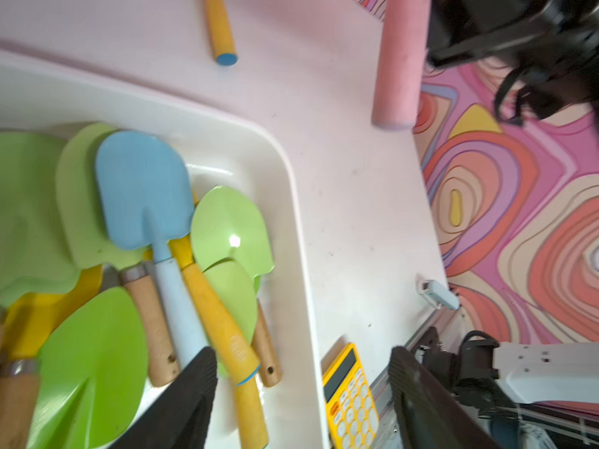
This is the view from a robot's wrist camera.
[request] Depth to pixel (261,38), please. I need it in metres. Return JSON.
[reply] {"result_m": 0.344}
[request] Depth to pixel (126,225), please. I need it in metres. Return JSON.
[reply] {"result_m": 0.189}
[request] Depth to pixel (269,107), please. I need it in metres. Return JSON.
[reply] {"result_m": 0.334}
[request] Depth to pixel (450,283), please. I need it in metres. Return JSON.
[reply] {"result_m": 0.682}
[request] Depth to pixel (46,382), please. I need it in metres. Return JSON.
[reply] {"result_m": 0.157}
